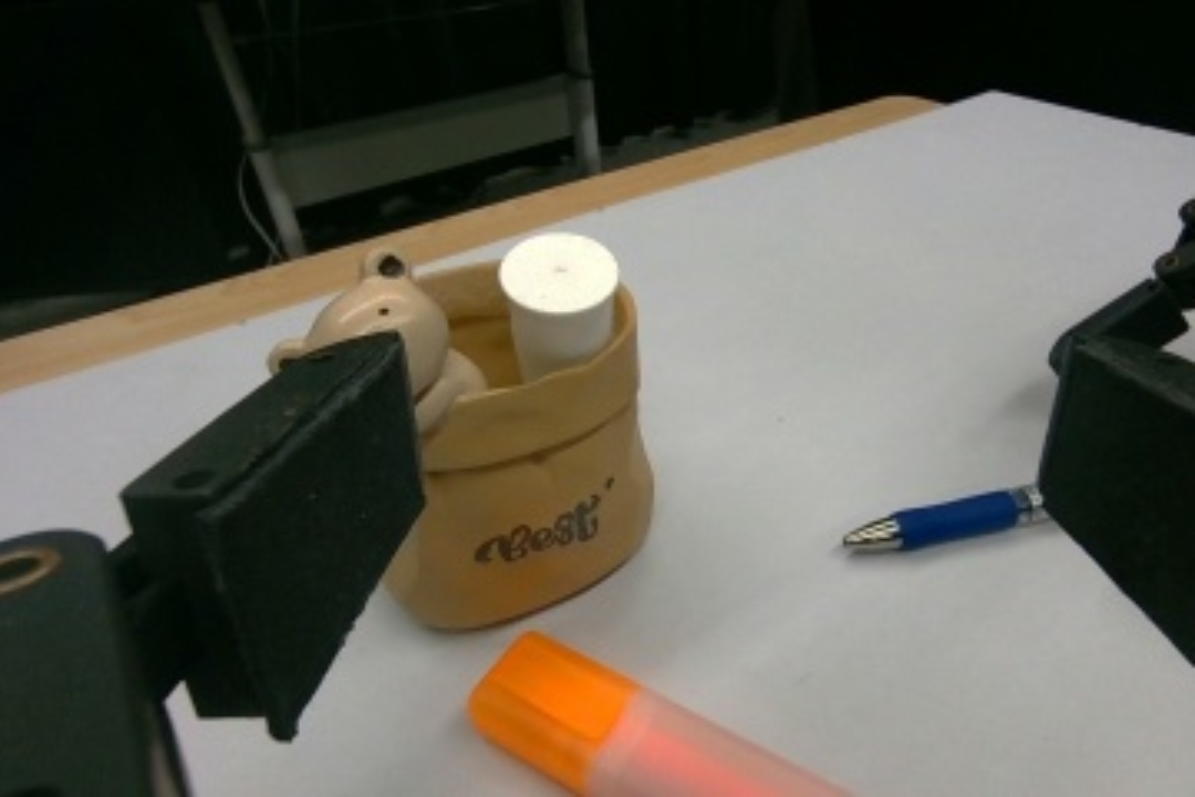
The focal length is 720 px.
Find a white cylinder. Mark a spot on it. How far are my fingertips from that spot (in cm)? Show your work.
Where the fingertips would meet: at (744, 412), depth ≈ 11.2 cm
White cylinder: at (559, 300), depth ≈ 15.7 cm
Ahead = object depth − fingertip depth = 15.7 − 11.2 = 4.5 cm
Right of the fingertips ≈ -3.6 cm
Down from the fingertips ≈ -2.4 cm
Straight-line distance = √(ahead² + right² + down²) = √(4.5² + (-3.6)² + (-2.4)²) = 6.2 cm
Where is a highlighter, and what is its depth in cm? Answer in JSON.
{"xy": [642, 732], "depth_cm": 16.2}
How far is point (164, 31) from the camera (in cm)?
135.5
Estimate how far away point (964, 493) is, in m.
0.24
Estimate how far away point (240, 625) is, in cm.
6.3
